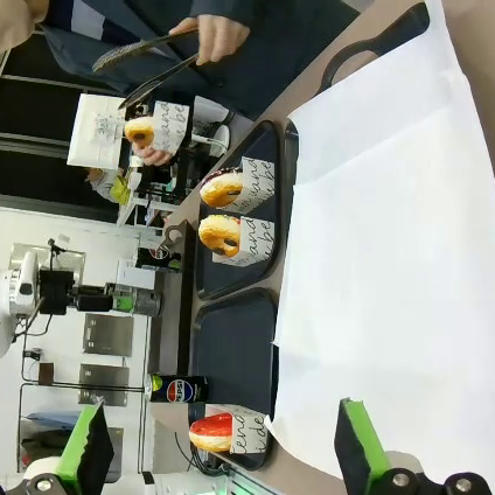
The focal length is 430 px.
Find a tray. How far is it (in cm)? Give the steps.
Pixel: (234, 353)
Edges: (234, 295), (234, 403)
Span in pixels = 403 - 295 = 108 px
Real span ≈ 17.2 cm
Depth = focal length * real span / span in pixels = 430 * 17.2 / 108 = 68.5 cm
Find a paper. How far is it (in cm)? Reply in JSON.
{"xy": [397, 300], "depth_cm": 33.6}
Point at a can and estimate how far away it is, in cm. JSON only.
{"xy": [160, 388], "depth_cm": 74.2}
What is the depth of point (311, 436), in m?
0.433
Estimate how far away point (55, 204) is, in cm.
358.0
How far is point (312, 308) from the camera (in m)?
0.449
